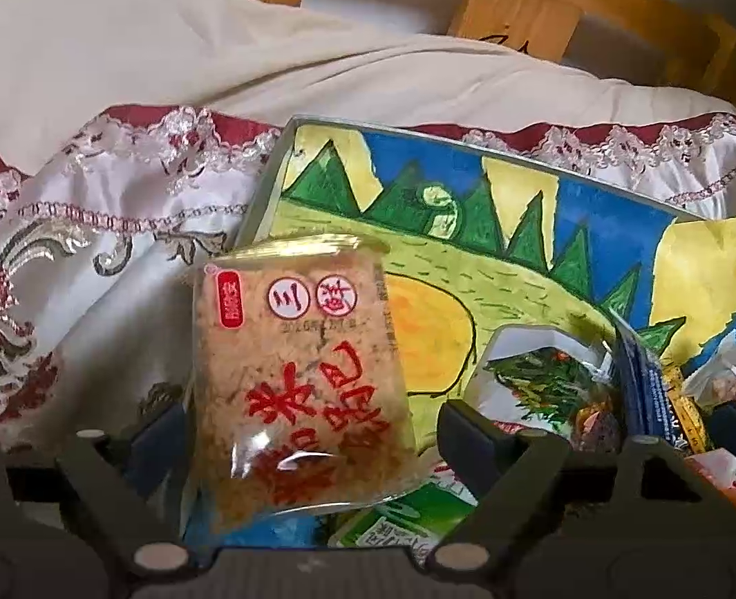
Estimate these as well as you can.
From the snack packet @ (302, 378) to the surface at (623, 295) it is 22.1 cm.
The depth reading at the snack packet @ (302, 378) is 18.2 cm.
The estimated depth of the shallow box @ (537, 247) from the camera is 30.3 cm.
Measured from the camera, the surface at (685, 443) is 22.4 cm away.
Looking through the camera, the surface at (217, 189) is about 26.9 cm away.
